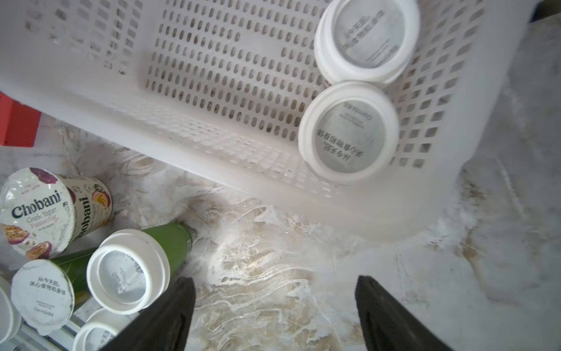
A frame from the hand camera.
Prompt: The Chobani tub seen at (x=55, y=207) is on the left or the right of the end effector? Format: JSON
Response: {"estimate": "left"}

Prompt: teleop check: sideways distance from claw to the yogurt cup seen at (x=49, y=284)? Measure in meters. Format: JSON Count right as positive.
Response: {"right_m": -0.237}

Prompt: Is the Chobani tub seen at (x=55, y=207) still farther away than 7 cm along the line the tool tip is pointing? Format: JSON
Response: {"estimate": true}

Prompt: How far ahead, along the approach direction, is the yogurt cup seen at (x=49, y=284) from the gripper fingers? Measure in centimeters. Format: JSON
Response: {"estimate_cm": 7.1}

